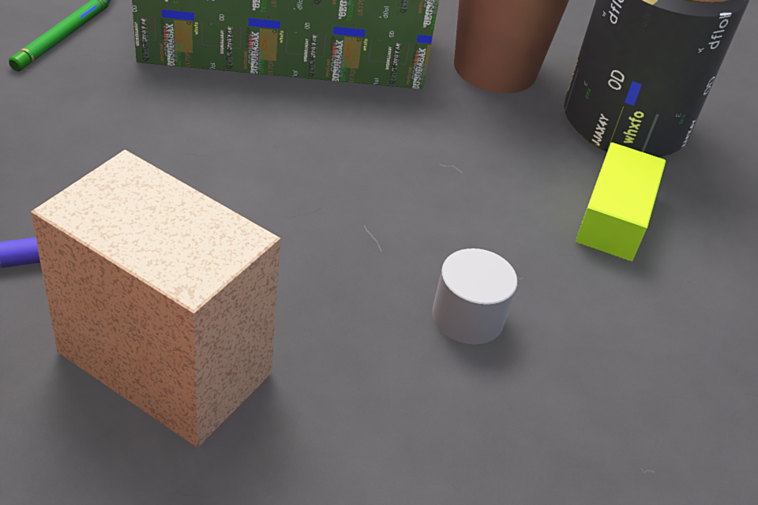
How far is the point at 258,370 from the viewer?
1.368ft

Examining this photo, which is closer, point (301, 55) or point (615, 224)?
point (615, 224)

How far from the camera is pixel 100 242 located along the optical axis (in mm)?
358

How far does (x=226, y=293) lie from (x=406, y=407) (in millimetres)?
115

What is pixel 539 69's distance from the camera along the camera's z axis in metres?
0.619

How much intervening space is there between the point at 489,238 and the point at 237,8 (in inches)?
8.08

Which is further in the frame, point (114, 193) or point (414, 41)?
point (414, 41)

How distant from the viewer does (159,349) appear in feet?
1.211

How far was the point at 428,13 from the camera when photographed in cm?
56.7

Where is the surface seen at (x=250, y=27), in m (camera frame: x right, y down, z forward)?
(-0.077, -0.136, 0.572)

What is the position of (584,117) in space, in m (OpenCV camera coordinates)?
(0.124, -0.081, 0.574)

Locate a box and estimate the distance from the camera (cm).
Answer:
(159,293), 34.5 cm

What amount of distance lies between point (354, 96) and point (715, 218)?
228 millimetres

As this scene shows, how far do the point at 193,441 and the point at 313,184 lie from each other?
18.0 cm

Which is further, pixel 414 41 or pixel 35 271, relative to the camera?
pixel 414 41

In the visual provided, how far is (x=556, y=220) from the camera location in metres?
0.531

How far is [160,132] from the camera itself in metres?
0.544

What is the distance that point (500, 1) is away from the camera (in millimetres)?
562
